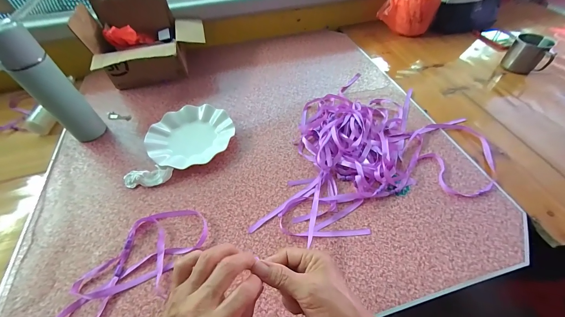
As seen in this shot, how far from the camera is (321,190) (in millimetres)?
458

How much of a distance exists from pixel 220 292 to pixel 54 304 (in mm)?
314

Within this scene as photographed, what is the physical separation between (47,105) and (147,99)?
0.21 m

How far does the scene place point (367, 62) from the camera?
2.338 ft

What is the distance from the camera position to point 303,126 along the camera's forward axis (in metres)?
0.55

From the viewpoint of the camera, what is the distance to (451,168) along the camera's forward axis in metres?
0.48

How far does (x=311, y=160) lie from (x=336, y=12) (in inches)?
23.74

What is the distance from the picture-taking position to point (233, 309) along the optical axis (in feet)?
0.72

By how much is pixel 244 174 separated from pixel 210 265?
0.831ft

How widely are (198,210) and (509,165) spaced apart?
0.62m

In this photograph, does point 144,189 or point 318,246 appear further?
point 144,189

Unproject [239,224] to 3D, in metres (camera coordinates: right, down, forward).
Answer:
(-0.075, 0.115, 0.421)

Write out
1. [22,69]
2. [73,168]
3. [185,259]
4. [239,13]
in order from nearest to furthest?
1. [185,259]
2. [22,69]
3. [73,168]
4. [239,13]

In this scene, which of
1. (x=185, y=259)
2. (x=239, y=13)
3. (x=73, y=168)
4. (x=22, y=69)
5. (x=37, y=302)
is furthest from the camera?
(x=239, y=13)

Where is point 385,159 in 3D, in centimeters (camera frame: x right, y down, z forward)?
(19.9, 0.3, 46.2)

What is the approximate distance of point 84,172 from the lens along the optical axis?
497 millimetres

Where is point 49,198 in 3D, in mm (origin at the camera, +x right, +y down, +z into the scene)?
(-446, 76, 460)

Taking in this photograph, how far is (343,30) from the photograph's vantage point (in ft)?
2.86

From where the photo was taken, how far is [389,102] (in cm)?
60.0

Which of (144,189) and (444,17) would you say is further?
(444,17)

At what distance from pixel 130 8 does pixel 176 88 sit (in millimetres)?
229

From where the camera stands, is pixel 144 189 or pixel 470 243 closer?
pixel 470 243

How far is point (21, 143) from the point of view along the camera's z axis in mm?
597
